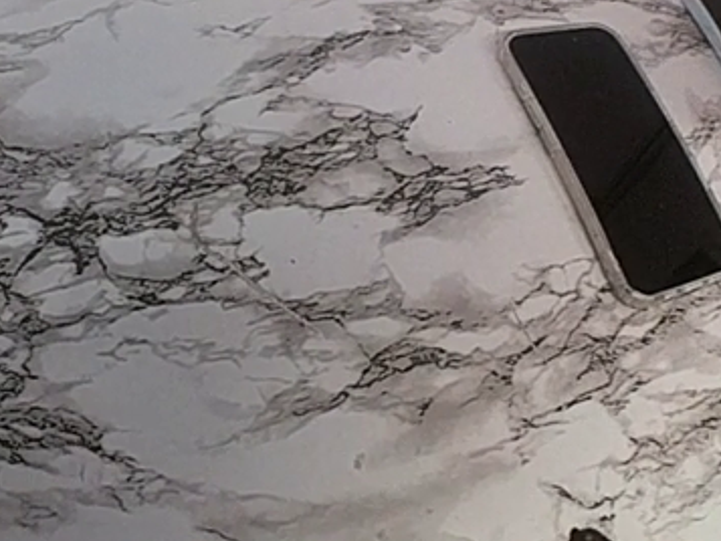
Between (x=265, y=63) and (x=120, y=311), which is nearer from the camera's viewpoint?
(x=120, y=311)

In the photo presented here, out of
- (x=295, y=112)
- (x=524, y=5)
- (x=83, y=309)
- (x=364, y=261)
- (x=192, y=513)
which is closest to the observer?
(x=192, y=513)

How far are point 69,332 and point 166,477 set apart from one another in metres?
0.067

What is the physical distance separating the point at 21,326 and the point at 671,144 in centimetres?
30.5

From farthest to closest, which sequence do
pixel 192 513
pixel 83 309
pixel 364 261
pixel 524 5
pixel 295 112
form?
pixel 524 5 > pixel 295 112 > pixel 364 261 > pixel 83 309 > pixel 192 513

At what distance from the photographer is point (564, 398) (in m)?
0.260

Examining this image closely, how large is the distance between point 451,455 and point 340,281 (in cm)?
8.0

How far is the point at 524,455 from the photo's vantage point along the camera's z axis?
0.815 ft

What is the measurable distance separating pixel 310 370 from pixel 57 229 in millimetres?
118

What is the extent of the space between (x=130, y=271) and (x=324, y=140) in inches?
4.02

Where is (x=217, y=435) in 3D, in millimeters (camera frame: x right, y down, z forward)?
(-50, 59, 236)

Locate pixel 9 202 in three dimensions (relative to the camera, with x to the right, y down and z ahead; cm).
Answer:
(-14.8, -2.8, 26.1)

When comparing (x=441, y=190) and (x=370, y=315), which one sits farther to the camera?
(x=441, y=190)

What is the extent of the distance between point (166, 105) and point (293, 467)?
16.8cm

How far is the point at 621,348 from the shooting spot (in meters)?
0.273

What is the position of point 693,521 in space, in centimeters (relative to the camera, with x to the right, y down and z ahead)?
(13.8, 10.2, 24.5)

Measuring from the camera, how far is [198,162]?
28.2 cm

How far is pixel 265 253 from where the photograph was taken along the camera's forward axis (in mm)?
269

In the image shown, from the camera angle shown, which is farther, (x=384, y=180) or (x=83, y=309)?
(x=384, y=180)

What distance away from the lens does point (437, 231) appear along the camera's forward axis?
28.4 centimetres

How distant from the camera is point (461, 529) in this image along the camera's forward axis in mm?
233

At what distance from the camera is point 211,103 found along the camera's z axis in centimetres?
29.7

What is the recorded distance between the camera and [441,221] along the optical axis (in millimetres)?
287
